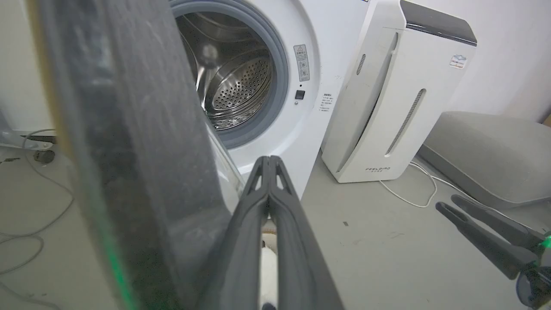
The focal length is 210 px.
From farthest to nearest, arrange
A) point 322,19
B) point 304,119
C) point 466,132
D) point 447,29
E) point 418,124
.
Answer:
point 466,132
point 418,124
point 447,29
point 304,119
point 322,19

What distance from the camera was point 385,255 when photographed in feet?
2.406

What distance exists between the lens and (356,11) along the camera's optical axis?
1.387ft

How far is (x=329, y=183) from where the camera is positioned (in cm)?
101.5

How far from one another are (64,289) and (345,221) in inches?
34.91

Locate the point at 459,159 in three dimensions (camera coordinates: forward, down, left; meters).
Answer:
(1.181, 0.056, -1.085)

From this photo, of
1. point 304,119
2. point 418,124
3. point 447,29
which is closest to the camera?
point 304,119

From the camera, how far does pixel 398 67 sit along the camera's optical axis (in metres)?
0.700

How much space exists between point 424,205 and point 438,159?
0.476 metres

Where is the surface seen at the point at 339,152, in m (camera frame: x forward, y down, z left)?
(1.005, 0.015, -0.319)

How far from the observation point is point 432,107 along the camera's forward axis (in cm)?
83.8

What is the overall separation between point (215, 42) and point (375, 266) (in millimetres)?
941

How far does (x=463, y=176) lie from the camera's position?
1.158m

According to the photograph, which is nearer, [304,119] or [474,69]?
[304,119]

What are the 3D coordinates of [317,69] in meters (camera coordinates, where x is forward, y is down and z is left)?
(0.483, -0.184, -0.102)

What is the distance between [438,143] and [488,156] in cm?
26.5

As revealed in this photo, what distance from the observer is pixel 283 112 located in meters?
0.538

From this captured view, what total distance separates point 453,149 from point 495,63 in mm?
591

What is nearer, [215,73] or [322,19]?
[322,19]

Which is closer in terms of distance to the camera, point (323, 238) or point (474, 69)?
point (323, 238)

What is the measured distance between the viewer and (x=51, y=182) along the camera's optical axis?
751 millimetres

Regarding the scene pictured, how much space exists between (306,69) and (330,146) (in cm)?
65.4

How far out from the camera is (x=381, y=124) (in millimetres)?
832
